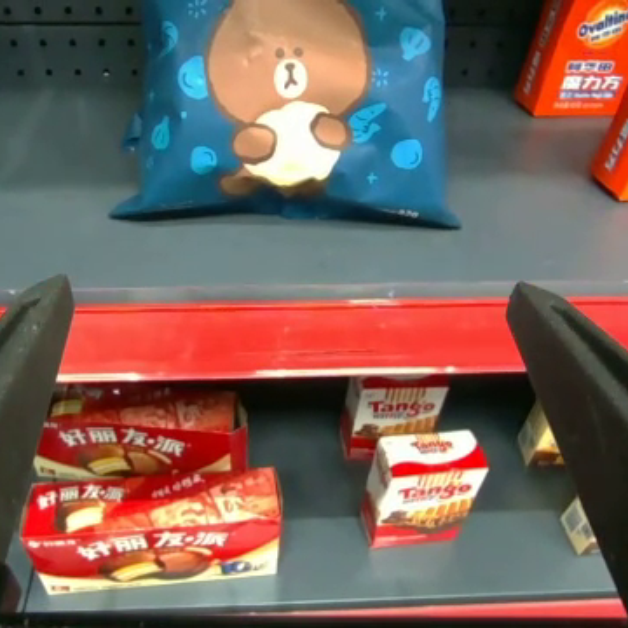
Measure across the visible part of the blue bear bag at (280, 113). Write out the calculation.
Actual size ≈ 17.6 cm
Opposite edges: (140, 113), (443, 113)
Apparent size = 443 - 140 = 303 px
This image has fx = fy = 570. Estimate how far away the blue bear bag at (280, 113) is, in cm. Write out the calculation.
Distance = focal length × actual size / apparent size = 570 × 17.6 / 303 = 33.1 cm
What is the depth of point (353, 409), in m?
0.659
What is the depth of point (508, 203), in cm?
37.7
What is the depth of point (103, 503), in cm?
53.0
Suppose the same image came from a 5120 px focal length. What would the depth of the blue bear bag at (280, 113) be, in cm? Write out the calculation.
Distance = focal length × actual size / apparent size = 5120 × 17.6 / 303 = 297.4 cm
